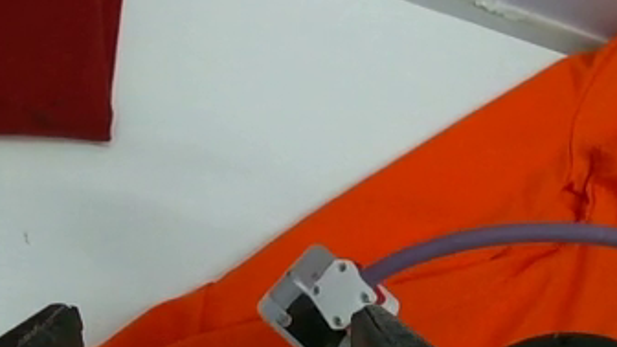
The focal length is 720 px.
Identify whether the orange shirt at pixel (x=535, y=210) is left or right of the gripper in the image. Right
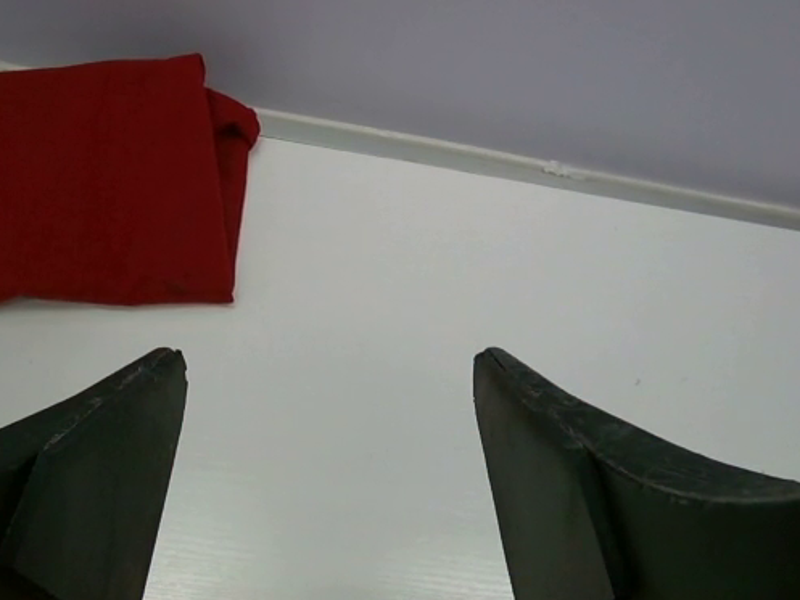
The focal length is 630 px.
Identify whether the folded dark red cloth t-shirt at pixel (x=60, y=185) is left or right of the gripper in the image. Left
